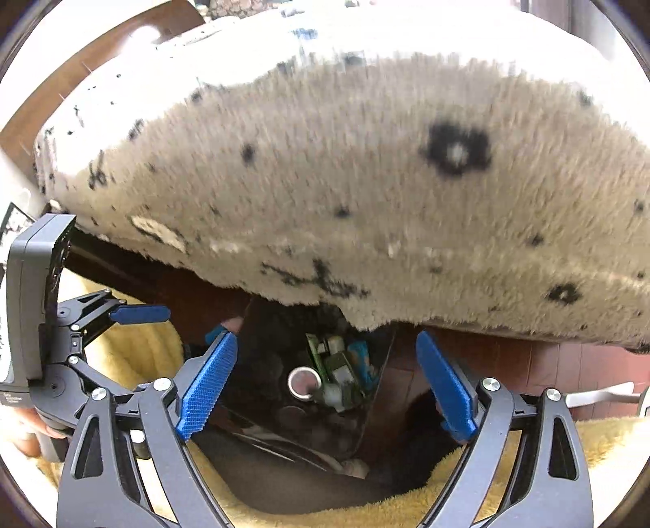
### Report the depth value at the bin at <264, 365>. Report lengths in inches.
Somewhere near 18.4 in.

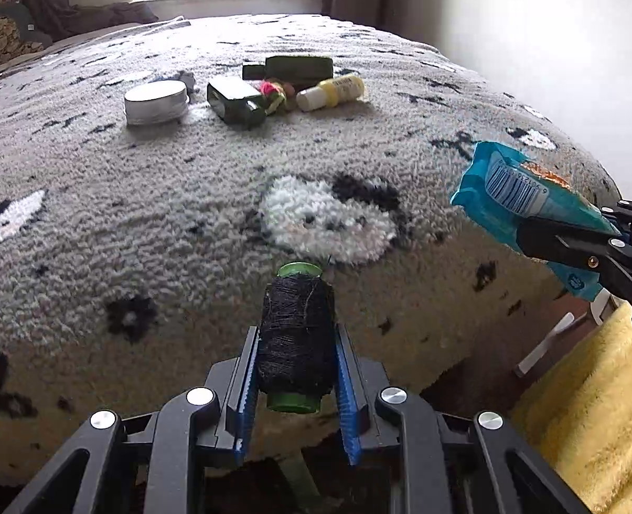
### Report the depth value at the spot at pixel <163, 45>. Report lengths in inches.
Somewhere near 21.2 in.

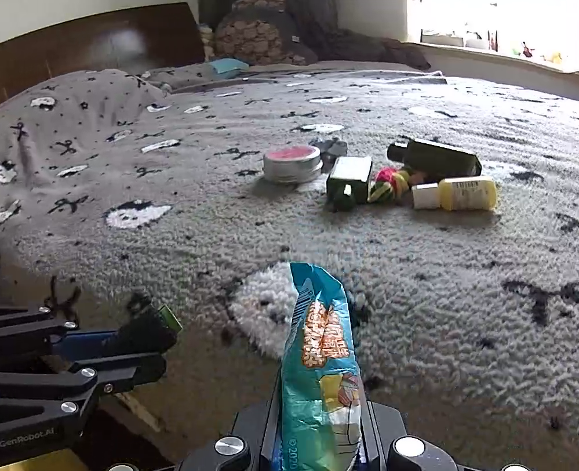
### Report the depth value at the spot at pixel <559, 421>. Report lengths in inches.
Somewhere near 5.0 in.

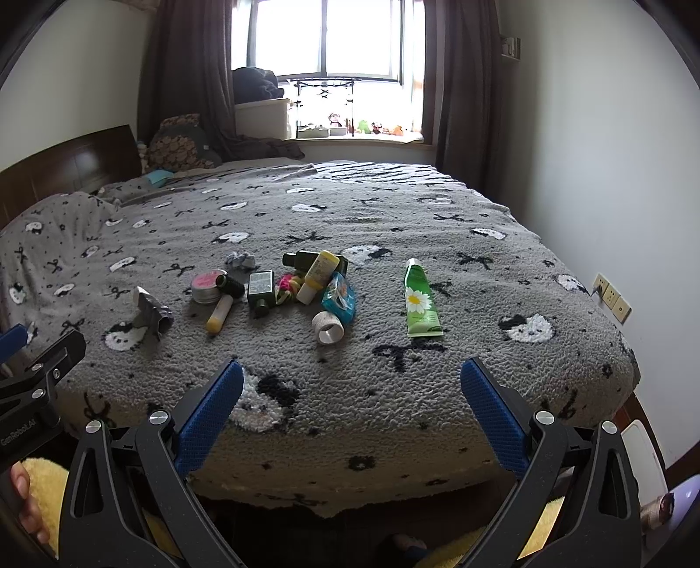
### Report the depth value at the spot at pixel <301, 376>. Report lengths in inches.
Somewhere near 10.8 in.

